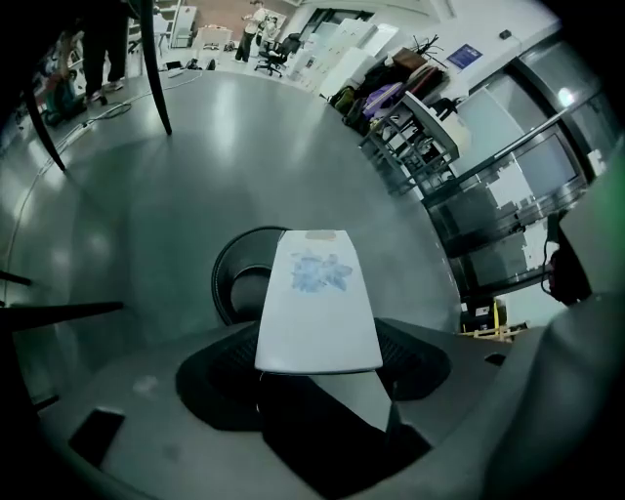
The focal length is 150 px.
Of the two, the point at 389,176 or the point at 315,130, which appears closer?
the point at 315,130

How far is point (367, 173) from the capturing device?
1253 millimetres

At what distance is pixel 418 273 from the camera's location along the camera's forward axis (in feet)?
3.628

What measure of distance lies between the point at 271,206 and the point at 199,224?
0.299 m

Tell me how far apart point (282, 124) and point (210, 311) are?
1250mm

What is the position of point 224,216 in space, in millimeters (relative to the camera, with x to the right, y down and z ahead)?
(-345, -124, 498)

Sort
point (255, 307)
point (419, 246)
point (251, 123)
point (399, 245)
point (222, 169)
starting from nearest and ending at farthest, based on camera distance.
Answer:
point (255, 307)
point (222, 169)
point (251, 123)
point (399, 245)
point (419, 246)

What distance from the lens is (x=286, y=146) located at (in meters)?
0.818

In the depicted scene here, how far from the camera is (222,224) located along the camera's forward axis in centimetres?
48.6

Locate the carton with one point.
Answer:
(317, 299)

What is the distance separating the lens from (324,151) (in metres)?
1.014

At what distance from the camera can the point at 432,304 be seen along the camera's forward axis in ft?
3.602

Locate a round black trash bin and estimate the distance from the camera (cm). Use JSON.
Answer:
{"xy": [240, 284], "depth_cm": 43.4}

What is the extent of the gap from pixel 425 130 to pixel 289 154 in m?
1.296

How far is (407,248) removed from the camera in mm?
1140

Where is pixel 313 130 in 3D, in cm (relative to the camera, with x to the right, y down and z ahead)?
(-1.6, -104.0, 108.7)

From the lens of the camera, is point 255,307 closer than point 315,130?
Yes

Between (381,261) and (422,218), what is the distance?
132.6 centimetres

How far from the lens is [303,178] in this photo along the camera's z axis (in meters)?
0.782
